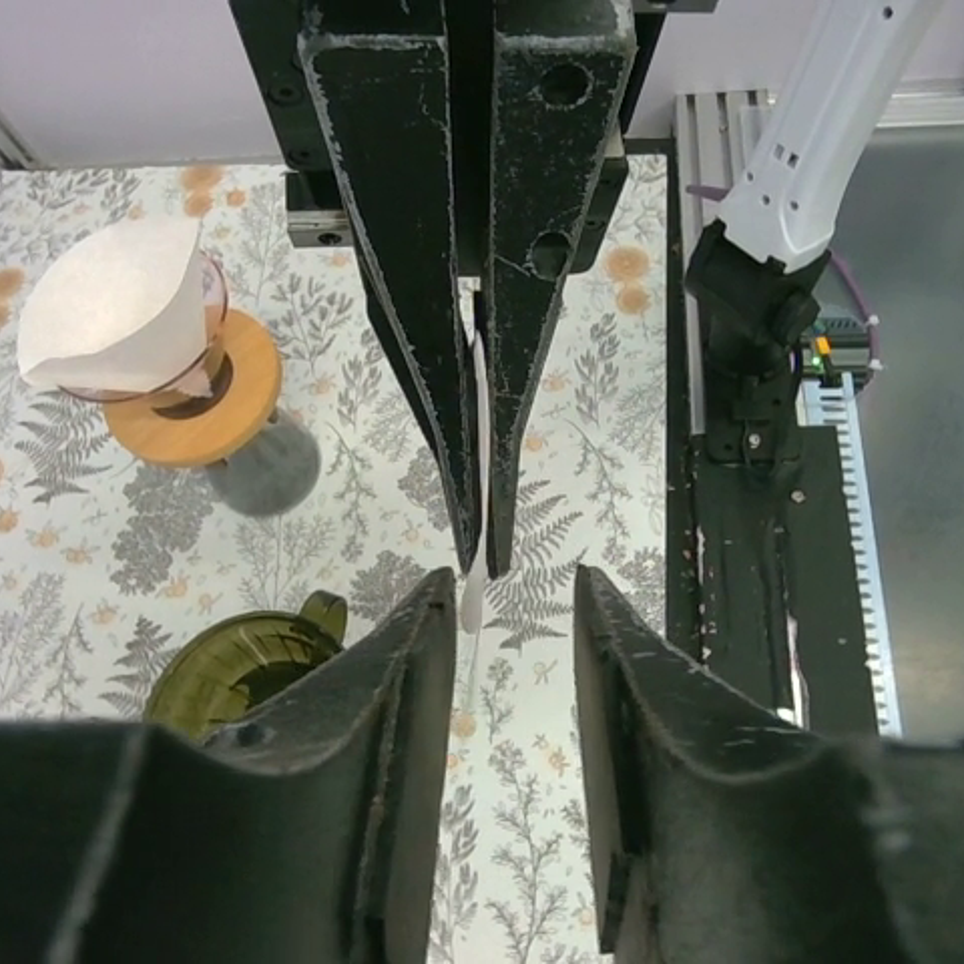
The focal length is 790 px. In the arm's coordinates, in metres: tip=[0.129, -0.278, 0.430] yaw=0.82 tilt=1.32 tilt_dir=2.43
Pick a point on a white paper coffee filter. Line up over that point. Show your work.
White paper coffee filter: at (111, 320)
Spot straight below the gripper: (604, 784)
Error right in the picture ≈ -0.244 m
Error up in the picture ≈ 0.214 m
Picture right, in the arm's axes = (cos(yaw), sin(yaw)) = (cos(0.82), sin(0.82)) = (0.682, 0.731)
Picture up, in the arm's axes = (-sin(yaw), cos(yaw)) = (-0.731, 0.682)
Move = error right × picture right + error up × picture up = -0.244 × (0.682, 0.731) + 0.214 × (-0.731, 0.682) = (-0.323, -0.032) m
Target = tip + move = (0.129, -0.278) + (-0.323, -0.032) = (-0.194, -0.310) m
Length of the move = √((-0.323)² + (-0.032)²) = 0.325 m
Already lined up (within 0.02 m)? 0.325 ≥ 0.02, so no
